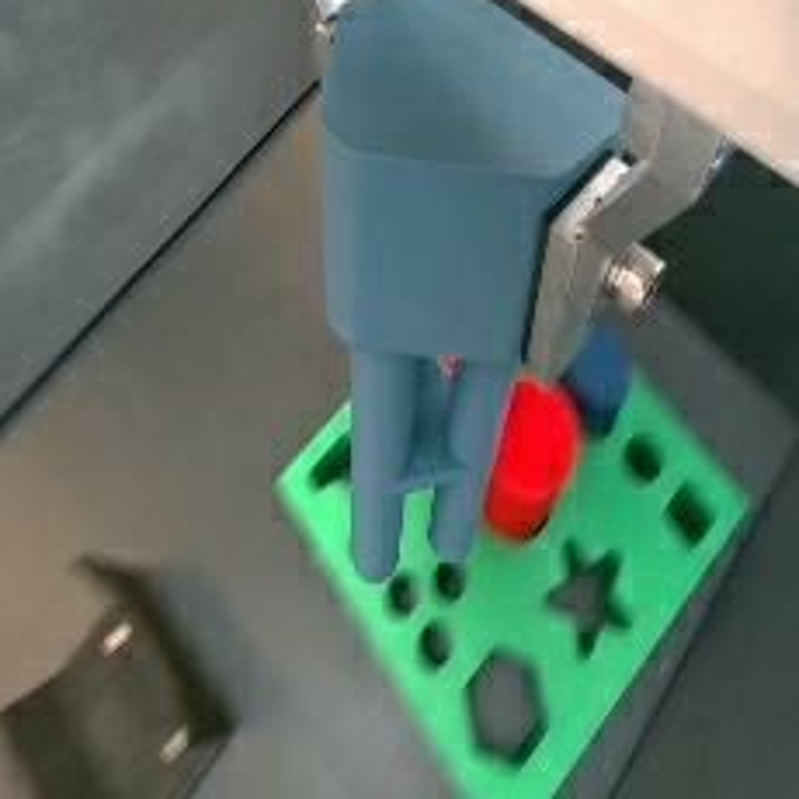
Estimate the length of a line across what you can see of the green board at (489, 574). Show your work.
Actual size: about 24.3 cm
Edges: (374, 645), (700, 446)
Size in pixels = sqrt((700 - 374)^2 + (645 - 446)^2) = 382 px
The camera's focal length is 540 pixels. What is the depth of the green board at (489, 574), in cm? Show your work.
Depth = focal length * actual size / size in pixels = 540 * 24.3 / 382 = 34.4 cm
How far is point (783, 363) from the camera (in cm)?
40.4
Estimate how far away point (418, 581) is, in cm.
36.0
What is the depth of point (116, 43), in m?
0.47
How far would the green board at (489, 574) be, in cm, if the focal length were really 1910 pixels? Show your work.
Depth = focal length * actual size / size in pixels = 1910 * 24.3 / 382 = 121.5 cm
